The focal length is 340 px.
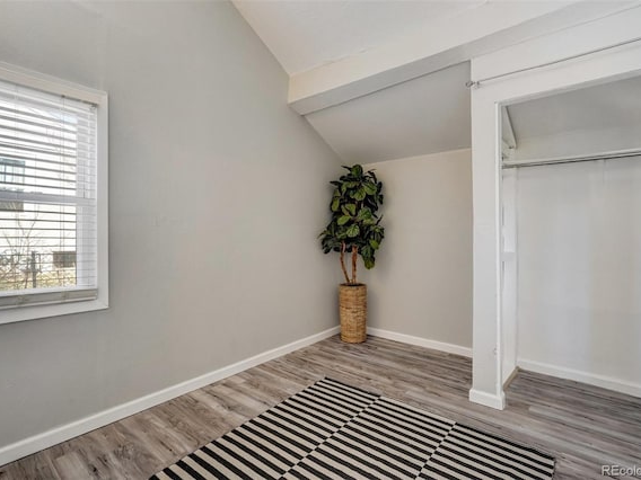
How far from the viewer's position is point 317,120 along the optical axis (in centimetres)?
353

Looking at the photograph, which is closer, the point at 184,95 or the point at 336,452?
the point at 336,452

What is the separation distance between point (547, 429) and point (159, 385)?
8.27 ft

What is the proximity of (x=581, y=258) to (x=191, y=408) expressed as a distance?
317 centimetres

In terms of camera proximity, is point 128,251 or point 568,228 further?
point 568,228

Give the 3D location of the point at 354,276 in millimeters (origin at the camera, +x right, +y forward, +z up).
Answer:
(383, 3841, -412)

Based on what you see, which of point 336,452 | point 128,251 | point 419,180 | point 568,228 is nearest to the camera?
point 336,452

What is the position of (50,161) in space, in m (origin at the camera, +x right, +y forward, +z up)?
(-1.52, 1.89, 0.44)

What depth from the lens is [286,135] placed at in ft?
11.0

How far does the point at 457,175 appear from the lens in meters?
3.41

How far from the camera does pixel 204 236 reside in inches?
104

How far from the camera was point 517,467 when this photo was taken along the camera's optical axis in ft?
5.72

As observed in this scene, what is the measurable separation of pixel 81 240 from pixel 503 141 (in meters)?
3.13

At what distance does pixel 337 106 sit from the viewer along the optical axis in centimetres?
328

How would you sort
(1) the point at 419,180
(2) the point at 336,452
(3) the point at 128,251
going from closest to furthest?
(2) the point at 336,452 < (3) the point at 128,251 < (1) the point at 419,180

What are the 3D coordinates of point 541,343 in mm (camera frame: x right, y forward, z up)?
(1894, 2972, -888)

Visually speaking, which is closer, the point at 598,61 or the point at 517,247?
the point at 598,61

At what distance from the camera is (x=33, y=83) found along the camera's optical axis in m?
1.81

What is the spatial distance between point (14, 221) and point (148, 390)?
1.32 metres

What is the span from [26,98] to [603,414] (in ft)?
13.0

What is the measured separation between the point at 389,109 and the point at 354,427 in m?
2.59

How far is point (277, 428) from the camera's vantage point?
2069 millimetres

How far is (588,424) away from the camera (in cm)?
215
